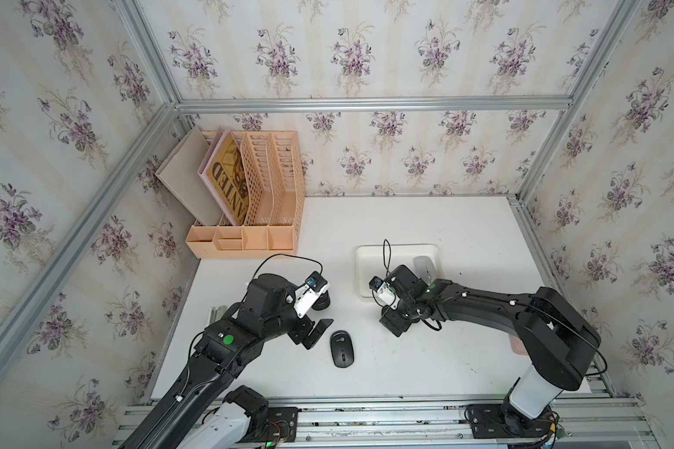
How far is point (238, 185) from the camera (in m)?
1.046
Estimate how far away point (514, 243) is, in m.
1.100
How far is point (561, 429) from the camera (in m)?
0.722
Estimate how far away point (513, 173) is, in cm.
120.0
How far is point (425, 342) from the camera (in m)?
0.871
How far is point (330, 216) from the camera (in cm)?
117.2
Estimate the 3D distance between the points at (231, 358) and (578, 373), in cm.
50.2
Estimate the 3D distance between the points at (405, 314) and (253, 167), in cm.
73.0
